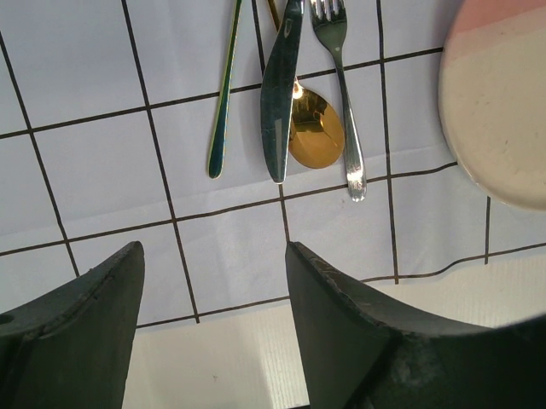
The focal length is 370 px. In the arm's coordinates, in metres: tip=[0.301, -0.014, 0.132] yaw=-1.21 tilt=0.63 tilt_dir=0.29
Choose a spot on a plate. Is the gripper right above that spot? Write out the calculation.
Plate: pixel (509, 67)
Where the gripper would land: (207, 187)
Gap right in the image ≈ 0.210 m
Gap up in the image ≈ 0.083 m
Image right, in the arm's axes = (cos(yaw), sin(yaw)) = (cos(-1.21), sin(-1.21)) = (0.353, -0.936)
Image up, in the arm's axes = (-sin(yaw), cos(yaw)) = (0.936, 0.353)
Move = gap right · image right + gap up · image up = 0.210 · (0.353, -0.936) + 0.083 · (0.936, 0.353) = (0.152, -0.167) m
Target = tip + move = (0.301, -0.014) + (0.152, -0.167) = (0.453, -0.181) m
Length of the move = √(0.152² + (-0.167)²) = 0.226 m
Lined up (within 0.02 m)? 0.226 ≥ 0.02, so no
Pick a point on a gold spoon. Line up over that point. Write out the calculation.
Gold spoon: pixel (316, 129)
Where the gripper would land: (207, 187)
Gap right in the image ≈ 0.072 m
Gap up in the image ≈ 0.042 m
Image right, in the arm's axes = (cos(yaw), sin(yaw)) = (cos(-1.21), sin(-1.21)) = (0.353, -0.936)
Image up, in the arm's axes = (-sin(yaw), cos(yaw)) = (0.936, 0.353)
Move = gap right · image right + gap up · image up = 0.072 · (0.353, -0.936) + 0.042 · (0.936, 0.353) = (0.065, -0.053) m
Target = tip + move = (0.301, -0.014) + (0.065, -0.053) = (0.366, -0.067) m
Length of the move = √(0.065² + (-0.053)²) = 0.084 m
Lined up already (within 0.02 m)? 0.084 ≥ 0.02, so no
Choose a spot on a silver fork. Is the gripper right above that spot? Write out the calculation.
Silver fork: pixel (330, 16)
Where the gripper would land: (207, 187)
Gap right in the image ≈ 0.082 m
Gap up in the image ≈ 0.115 m
Image right, in the arm's axes = (cos(yaw), sin(yaw)) = (cos(-1.21), sin(-1.21)) = (0.353, -0.936)
Image up, in the arm's axes = (-sin(yaw), cos(yaw)) = (0.936, 0.353)
Move = gap right · image right + gap up · image up = 0.082 · (0.353, -0.936) + 0.115 · (0.936, 0.353) = (0.137, -0.036) m
Target = tip + move = (0.301, -0.014) + (0.137, -0.036) = (0.438, -0.050) m
Length of the move = √(0.137² + (-0.036)²) = 0.142 m
Lined up (within 0.02 m)? 0.142 ≥ 0.02, so no
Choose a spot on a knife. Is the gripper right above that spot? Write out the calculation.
Knife: pixel (278, 81)
Where the gripper would land: (207, 187)
Gap right in the image ≈ 0.047 m
Gap up in the image ≈ 0.073 m
Image right, in the arm's axes = (cos(yaw), sin(yaw)) = (cos(-1.21), sin(-1.21)) = (0.353, -0.936)
Image up, in the arm's axes = (-sin(yaw), cos(yaw)) = (0.936, 0.353)
Move = gap right · image right + gap up · image up = 0.047 · (0.353, -0.936) + 0.073 · (0.936, 0.353) = (0.085, -0.018) m
Target = tip + move = (0.301, -0.014) + (0.085, -0.018) = (0.386, -0.032) m
Length of the move = √(0.085² + (-0.018)²) = 0.087 m
Lined up (within 0.02 m)? 0.087 ≥ 0.02, so no
